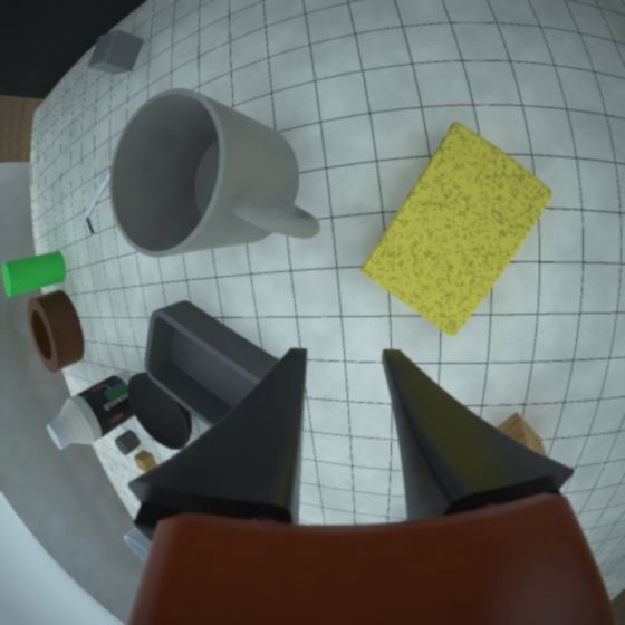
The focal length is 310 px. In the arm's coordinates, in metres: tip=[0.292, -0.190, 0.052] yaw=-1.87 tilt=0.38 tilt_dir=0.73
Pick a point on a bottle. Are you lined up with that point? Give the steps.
Bottle: at (93, 412)
Going straight down, the gripper lands at: (382, 297)
Gap right in the picture: about -0.265 m
Gap up in the picture: about -0.130 m
Picture right, in the arm's axes = (cos(yaw), sin(yaw)) = (cos(-1.87), sin(-1.87)) = (-0.295, -0.956)
Picture up, in the arm's axes = (-sin(yaw), cos(yaw)) = (0.956, -0.295)
Move = gap right * picture right + gap up * picture up = -0.265 * (-0.295, -0.956) + (-0.130) * (0.956, -0.295) = (-0.046, 0.292) m
Target = tip + move = (0.292, -0.190) + (-0.046, 0.292) = (0.246, 0.102) m
Distance to move = sqrt((-0.046)^2 + 0.292^2) = 0.296 m
Lined up (within 0.02 m)? 0.296 >= 0.02, so no
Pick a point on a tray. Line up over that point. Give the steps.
Tray: at (198, 367)
Going straight down, the gripper lands at: (382, 297)
Gap right in the picture: about -0.158 m
Gap up in the picture: about -0.080 m
Picture right, in the arm's axes = (cos(yaw), sin(yaw)) = (cos(-1.87), sin(-1.87)) = (-0.295, -0.956)
Picture up, in the arm's axes = (-sin(yaw), cos(yaw)) = (0.956, -0.295)
Move = gap right * picture right + gap up * picture up = -0.158 * (-0.295, -0.956) + (-0.080) * (0.956, -0.295) = (-0.030, 0.175) m
Target = tip + move = (0.292, -0.190) + (-0.030, 0.175) = (0.262, -0.015) m
Distance to move = sqrt((-0.030)^2 + 0.175^2) = 0.178 m
Lined up before moving (within 0.02 m)? 0.178 >= 0.02, so no
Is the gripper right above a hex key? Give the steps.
Hex key: at (93, 205)
Going straight down, the gripper lands at: (382, 297)
Gap right in the picture: about -0.310 m
Gap up in the picture: about 0.080 m
Picture right, in the arm's axes = (cos(yaw), sin(yaw)) = (cos(-1.87), sin(-1.87)) = (-0.295, -0.956)
Picture up, in the arm's axes = (-sin(yaw), cos(yaw)) = (0.956, -0.295)
Move = gap right * picture right + gap up * picture up = -0.310 * (-0.295, -0.956) + 0.080 * (0.956, -0.295) = (0.168, 0.273) m
Target = tip + move = (0.292, -0.190) + (0.168, 0.273) = (0.460, 0.083) m
Distance to move = sqrt(0.168^2 + 0.273^2) = 0.321 m
Lined up (within 0.02 m)? 0.321 >= 0.02, so no
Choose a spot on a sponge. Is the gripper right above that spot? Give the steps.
Sponge: at (457, 229)
Going straight down, the gripper lands at: (382, 297)
Gap right in the picture: about 0.042 m
Gap up in the picture: about 0.047 m
Picture right, in the arm's axes = (cos(yaw), sin(yaw)) = (cos(-1.87), sin(-1.87)) = (-0.295, -0.956)
Picture up, in the arm's axes = (-sin(yaw), cos(yaw)) = (0.956, -0.295)
Move = gap right * picture right + gap up * picture up = 0.042 * (-0.295, -0.956) + 0.047 * (0.956, -0.295) = (0.033, -0.054) m
Target = tip + move = (0.292, -0.190) + (0.033, -0.054) = (0.325, -0.244) m
Distance to move = sqrt(0.033^2 + (-0.054)^2) = 0.063 m
Lined up (within 0.02 m)? 0.063 >= 0.02, so no
